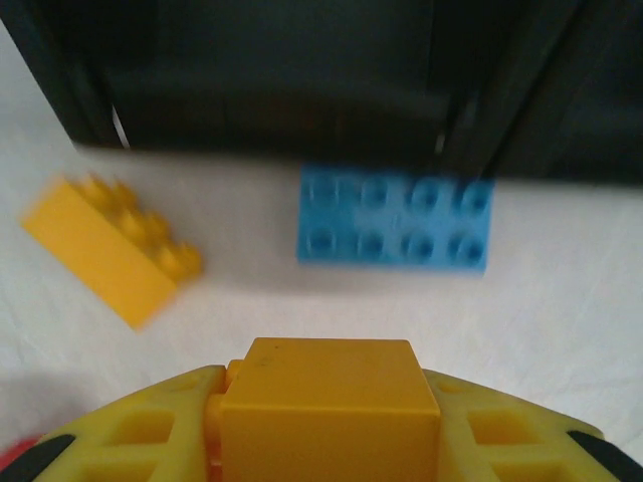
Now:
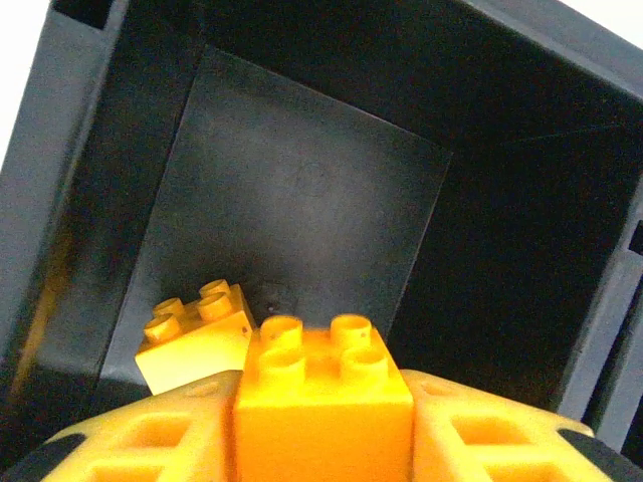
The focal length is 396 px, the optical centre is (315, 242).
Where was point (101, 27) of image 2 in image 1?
out of view
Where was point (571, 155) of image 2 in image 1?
out of view
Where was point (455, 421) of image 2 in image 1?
on the gripper
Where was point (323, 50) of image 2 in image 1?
out of view
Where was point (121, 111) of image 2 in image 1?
out of view
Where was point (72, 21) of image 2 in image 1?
out of view
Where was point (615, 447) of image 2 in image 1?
on the gripper
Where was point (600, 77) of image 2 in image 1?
out of view
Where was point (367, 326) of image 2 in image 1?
moved
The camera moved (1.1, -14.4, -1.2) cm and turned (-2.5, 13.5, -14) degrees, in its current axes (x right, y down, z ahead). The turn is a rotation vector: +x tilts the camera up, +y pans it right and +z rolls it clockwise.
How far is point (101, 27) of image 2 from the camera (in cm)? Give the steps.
In image 1: out of view, so can't triangulate
Depth ≈ 5.8 cm
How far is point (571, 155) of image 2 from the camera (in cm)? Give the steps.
In image 1: out of view, so can't triangulate
Depth ≈ 10.0 cm
